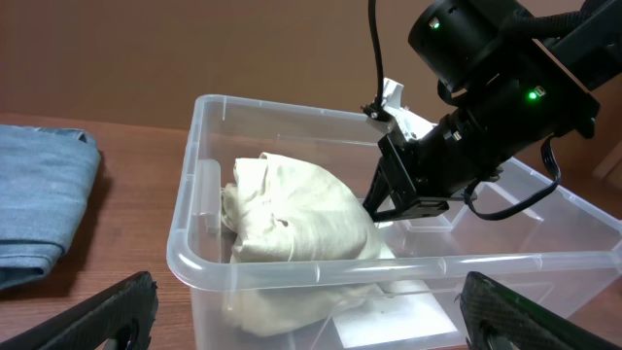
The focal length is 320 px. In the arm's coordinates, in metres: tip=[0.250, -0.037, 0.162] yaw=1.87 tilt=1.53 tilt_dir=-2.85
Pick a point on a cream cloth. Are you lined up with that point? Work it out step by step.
Cream cloth: pixel (294, 214)
Spot straight below the gripper: below the image
Error right in the image ≈ 0.005 m
Error up in the image ≈ 0.150 m
Image right, in the arm's axes = (cos(yaw), sin(yaw)) = (cos(1.87), sin(1.87)) = (-0.295, 0.956)
Image up, in the arm's axes = (-sin(yaw), cos(yaw)) = (-0.956, -0.295)
Move = error right × image right + error up × image up = 0.005 × (-0.295, 0.956) + 0.150 × (-0.956, -0.295) = (-0.145, -0.039) m
Goal = tip + move = (0.250, -0.037) + (-0.145, -0.039) = (0.105, -0.076) m
Length of the move = √((-0.145)² + (-0.039)²) = 0.150 m
Lined up (within 0.02 m)? 0.150 ≥ 0.02, so no
